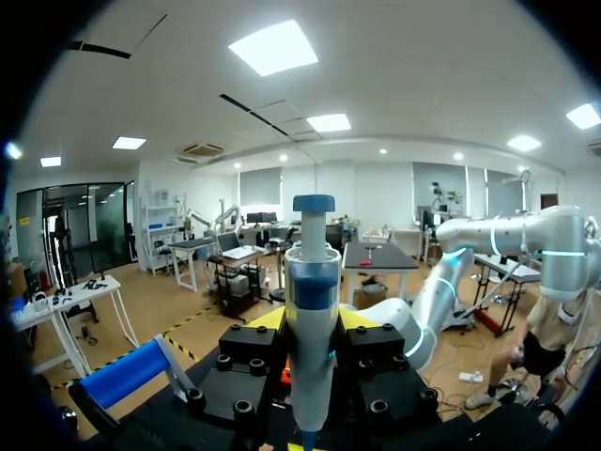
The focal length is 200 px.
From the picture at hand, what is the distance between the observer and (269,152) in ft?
13.06

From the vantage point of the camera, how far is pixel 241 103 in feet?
6.52

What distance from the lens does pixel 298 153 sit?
425.4 cm

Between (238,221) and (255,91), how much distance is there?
83.42 inches

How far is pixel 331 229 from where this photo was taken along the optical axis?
135.54 inches

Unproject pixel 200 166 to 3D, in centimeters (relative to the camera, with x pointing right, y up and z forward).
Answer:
(-284.6, 177.6, 437.8)

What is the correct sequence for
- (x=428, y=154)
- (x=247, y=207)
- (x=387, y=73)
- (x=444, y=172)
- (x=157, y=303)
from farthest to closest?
(x=247, y=207) → (x=444, y=172) → (x=428, y=154) → (x=157, y=303) → (x=387, y=73)

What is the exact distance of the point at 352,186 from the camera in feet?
16.27

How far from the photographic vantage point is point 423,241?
4.48m

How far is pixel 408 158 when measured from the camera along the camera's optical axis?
420.8 centimetres

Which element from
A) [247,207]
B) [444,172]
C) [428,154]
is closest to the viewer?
[428,154]

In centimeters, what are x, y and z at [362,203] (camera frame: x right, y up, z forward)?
(133.6, 81.9, 494.5)

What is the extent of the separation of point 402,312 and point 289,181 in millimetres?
5462

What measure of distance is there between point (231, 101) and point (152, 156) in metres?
2.81

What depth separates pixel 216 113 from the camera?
2.10 metres

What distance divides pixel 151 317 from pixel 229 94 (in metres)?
2.92

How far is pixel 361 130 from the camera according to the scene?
9.890 feet

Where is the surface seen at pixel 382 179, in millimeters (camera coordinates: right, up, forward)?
(1833, 1414, 4722)

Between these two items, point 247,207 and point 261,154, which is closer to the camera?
point 261,154

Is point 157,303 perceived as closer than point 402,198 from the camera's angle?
Yes

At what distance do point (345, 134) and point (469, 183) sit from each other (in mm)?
3731

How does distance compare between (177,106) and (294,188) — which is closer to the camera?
(177,106)

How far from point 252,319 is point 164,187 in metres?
3.94
